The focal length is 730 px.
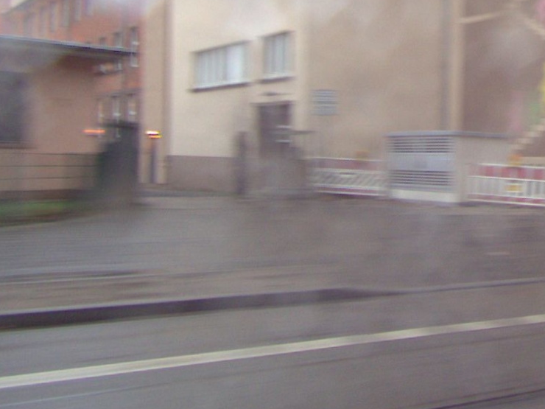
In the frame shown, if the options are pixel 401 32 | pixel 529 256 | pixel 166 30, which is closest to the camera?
pixel 529 256

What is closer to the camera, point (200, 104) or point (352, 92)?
point (352, 92)

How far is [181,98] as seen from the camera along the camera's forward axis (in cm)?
2749

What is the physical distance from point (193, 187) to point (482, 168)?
39.4ft

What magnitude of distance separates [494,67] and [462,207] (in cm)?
589

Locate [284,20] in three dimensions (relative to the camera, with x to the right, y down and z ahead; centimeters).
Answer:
(35, -507, 2108)

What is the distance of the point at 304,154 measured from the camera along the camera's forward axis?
20.3 metres

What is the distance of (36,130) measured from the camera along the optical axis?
17304mm

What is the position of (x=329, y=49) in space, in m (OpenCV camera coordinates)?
(1.54, -4.04, 19.65)

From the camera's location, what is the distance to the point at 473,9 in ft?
70.8

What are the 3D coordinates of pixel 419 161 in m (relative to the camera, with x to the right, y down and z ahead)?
(3.57, -1.00, 17.59)

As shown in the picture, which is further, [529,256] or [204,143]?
[204,143]

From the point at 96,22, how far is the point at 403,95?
36.6 m

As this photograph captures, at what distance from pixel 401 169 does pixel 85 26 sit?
4192 cm

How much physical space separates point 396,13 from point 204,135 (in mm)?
7877

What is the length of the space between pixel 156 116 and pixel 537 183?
2224cm

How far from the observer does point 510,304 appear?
54.2 feet

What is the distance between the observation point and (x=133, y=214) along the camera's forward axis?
14970mm

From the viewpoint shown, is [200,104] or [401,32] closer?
[401,32]

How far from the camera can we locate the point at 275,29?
2179 cm

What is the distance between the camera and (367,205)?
19.8 meters

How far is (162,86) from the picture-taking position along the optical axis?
34622 millimetres

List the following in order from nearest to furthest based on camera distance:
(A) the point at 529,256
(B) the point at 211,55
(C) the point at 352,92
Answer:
(A) the point at 529,256, (C) the point at 352,92, (B) the point at 211,55
